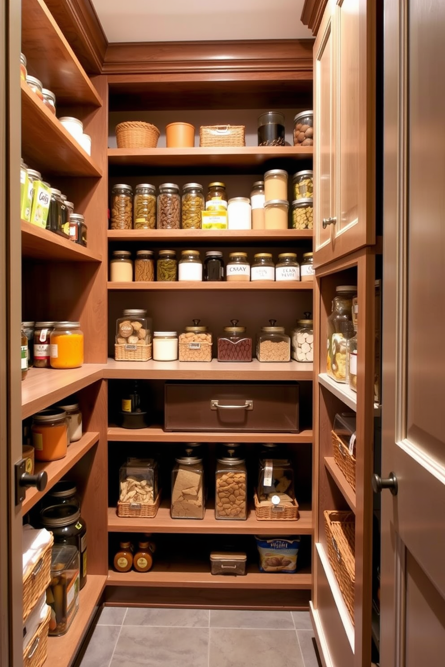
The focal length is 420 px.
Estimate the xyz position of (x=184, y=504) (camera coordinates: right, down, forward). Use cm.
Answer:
(-16, 71, 172)

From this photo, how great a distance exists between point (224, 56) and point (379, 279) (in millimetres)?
1274

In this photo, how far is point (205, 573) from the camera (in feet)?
5.76

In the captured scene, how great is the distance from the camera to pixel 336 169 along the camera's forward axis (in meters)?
1.21

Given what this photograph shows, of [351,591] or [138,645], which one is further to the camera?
[138,645]

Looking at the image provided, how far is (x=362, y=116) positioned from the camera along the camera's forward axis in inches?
37.5

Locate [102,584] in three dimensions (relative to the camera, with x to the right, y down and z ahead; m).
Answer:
(-0.48, 1.01, 1.67)

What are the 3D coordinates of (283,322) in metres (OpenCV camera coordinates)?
(0.30, -0.06, 2.08)

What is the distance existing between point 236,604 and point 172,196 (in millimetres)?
1761

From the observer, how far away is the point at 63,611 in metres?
1.40

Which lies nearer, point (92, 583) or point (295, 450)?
point (92, 583)

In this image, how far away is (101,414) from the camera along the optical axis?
171cm

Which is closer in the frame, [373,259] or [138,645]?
[373,259]

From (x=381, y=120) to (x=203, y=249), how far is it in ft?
3.82

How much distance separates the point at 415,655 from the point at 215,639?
1.16 metres

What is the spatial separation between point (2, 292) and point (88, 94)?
128 cm

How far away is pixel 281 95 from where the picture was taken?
191 cm

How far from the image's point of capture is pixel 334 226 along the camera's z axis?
1.22 meters

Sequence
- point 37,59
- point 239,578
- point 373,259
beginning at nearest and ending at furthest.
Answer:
point 373,259 < point 37,59 < point 239,578

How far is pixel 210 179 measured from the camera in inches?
81.7

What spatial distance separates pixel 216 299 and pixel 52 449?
3.42 ft

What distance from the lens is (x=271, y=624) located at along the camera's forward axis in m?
1.66

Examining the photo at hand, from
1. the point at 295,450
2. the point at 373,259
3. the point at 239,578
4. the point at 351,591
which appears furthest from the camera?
the point at 295,450
